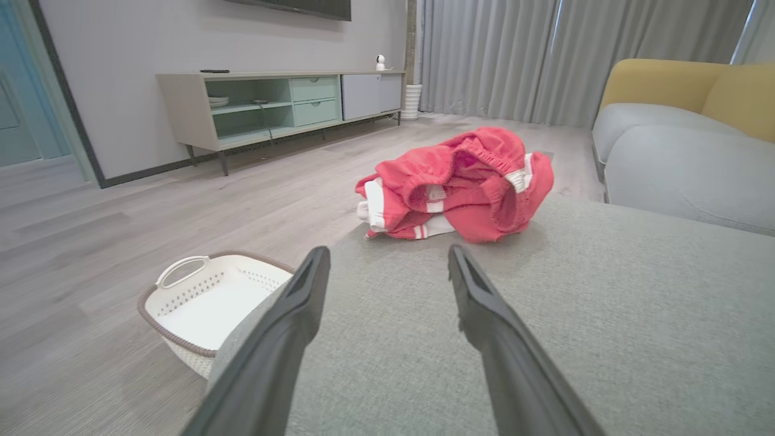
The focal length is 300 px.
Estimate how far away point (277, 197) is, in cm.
135.4
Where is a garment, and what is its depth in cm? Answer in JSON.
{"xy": [460, 182], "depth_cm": 32.6}
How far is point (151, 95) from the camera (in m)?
1.485
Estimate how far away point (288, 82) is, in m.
1.763
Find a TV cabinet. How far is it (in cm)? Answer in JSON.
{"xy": [272, 102], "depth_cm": 178.2}
